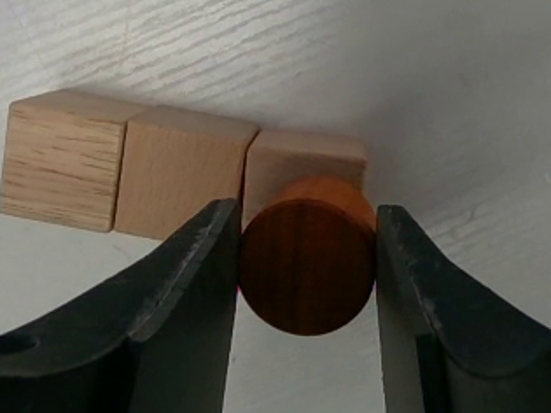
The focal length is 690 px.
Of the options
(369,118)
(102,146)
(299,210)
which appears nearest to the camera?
(299,210)

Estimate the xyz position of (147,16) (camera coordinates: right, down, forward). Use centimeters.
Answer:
(-3.6, -5.4, 19.2)

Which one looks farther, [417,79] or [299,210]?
[417,79]

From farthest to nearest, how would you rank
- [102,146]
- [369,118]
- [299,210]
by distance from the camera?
[369,118], [102,146], [299,210]

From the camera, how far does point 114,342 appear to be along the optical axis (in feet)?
0.257

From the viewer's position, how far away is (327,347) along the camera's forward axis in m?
0.214

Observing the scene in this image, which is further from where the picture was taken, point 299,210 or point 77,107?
point 77,107

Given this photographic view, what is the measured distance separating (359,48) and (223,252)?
8.7 centimetres

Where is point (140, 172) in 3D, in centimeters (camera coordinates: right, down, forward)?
(-3.3, -0.9, 17.4)

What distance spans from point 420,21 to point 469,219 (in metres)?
0.060

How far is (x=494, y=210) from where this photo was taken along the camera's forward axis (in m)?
0.198

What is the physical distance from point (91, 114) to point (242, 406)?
10.4 cm

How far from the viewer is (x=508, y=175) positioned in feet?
0.639

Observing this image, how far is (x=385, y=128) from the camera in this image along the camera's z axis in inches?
7.65

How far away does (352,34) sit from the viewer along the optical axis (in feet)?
0.616

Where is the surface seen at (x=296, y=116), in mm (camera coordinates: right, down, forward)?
(6, -26, 196)

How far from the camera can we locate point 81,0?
193mm

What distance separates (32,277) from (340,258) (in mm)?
116

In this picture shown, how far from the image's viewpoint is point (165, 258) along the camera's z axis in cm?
11.1

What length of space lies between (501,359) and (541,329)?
1.6 cm

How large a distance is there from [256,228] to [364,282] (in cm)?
2.5

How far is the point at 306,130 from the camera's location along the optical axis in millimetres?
196

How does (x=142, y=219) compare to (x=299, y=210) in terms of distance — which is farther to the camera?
(x=142, y=219)
